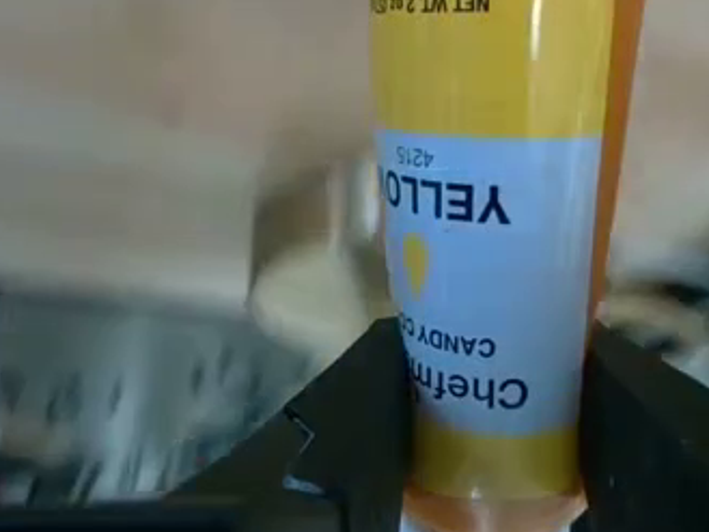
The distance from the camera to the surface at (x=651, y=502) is 73 millimeters.
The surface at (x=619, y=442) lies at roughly 81 millimeters from the camera.
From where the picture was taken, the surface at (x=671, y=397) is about 75 millimeters away.
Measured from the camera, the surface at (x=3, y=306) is 399 millimeters away.
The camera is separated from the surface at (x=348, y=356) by 93 millimeters.
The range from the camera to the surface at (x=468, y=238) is 76 millimeters.
